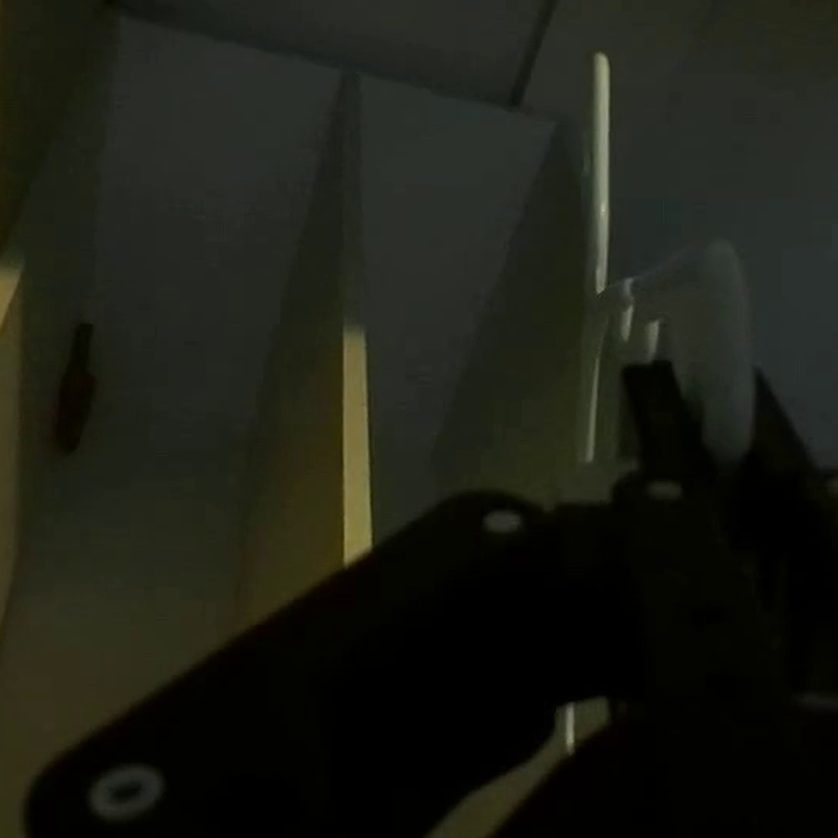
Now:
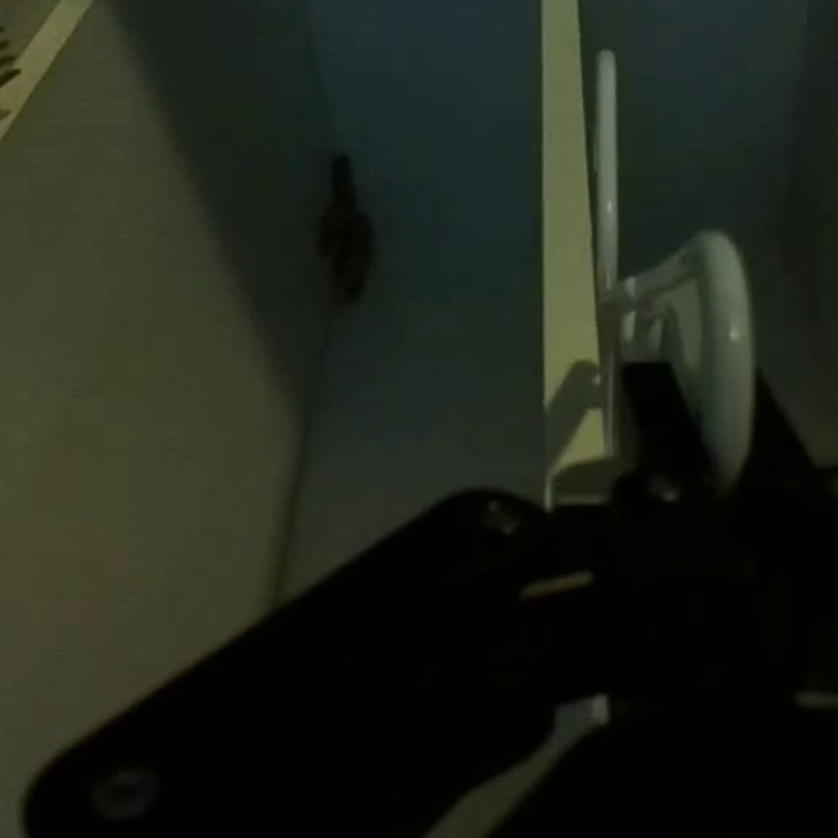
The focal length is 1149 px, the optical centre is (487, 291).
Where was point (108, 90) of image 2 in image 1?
[7, 344]
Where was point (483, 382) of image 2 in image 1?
[176, 546]
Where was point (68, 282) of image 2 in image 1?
out of view
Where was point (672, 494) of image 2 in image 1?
on the gripper
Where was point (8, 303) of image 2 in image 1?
out of view
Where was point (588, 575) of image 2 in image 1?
on the gripper
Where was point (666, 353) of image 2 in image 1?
on the gripper
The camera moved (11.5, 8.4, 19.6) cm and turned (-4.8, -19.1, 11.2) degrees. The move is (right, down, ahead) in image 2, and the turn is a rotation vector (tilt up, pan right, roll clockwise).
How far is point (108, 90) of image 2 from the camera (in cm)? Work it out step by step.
Same point in image 1: (7, 344)
Lens distortion: small
Without the rotation = (7, 344) rotated by (4.8, 19.1, -11.2) degrees = (422, 296)
Parallax in x = 422 − 108 = 314 px
Pixels from centre = 422 − 487 = -65 px
Depth = (focal length × move right − pixels from centre × move ahead) ÷ parallax = (1149 × 11.5 − (-65) × 19.6) ÷ 314 = (13213.5 − (-1274)) ÷ 314 = 14487.5 ÷ 314 = 46.1 cm
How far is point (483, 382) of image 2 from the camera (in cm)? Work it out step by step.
Same point in image 1: (176, 546)
Lens distortion: small
Without the rotation = (176, 546) rotated by (4.8, 19.1, -11.2) degrees = (610, 457)
Parallax in x = 610 − 483 = 127 px
Pixels from centre = 610 − 487 = 123 px
Depth = (focal length × move right − pixels from centre × move ahead) ÷ parallax = (1149 × 11.5 − 123 × 19.6) ÷ 127 = (13213.5 − 2410.8) ÷ 127 = 10802.7 ÷ 127 = 85.1 cm
